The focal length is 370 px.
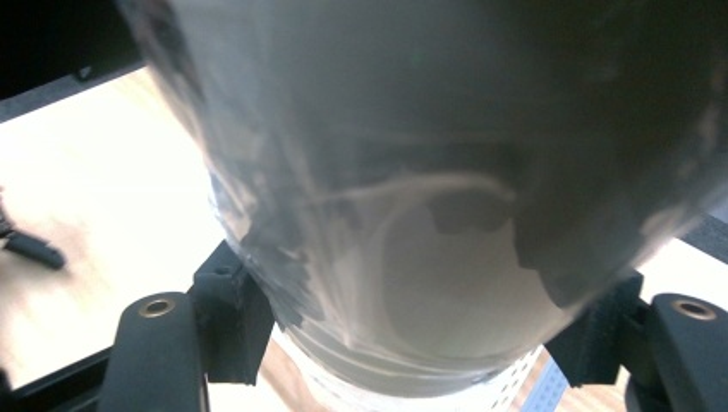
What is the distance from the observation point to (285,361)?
0.273 metres

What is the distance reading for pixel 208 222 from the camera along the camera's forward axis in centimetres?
34.7

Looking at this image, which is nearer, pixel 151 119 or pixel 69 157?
pixel 69 157

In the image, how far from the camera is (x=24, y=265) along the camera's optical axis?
1.013ft

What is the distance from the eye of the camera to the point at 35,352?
0.876 ft

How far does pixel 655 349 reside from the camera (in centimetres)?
6.0

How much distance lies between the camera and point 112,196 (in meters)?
0.359

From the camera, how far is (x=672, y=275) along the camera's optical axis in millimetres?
336

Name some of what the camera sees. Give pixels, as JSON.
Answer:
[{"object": "cup", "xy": [430, 172]}]

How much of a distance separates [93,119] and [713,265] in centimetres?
66.0

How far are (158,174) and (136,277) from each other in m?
0.119

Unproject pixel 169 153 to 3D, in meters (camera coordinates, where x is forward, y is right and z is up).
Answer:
(0.399, -0.208, 0.056)

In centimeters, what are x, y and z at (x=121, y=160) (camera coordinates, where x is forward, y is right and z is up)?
(38.9, -25.4, 4.7)

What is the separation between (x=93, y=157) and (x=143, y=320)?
1.366 ft

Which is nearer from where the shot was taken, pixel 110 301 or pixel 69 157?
pixel 110 301

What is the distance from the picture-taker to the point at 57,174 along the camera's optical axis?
37.3 centimetres

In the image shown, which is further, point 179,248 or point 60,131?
point 60,131

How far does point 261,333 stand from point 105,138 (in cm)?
42.9
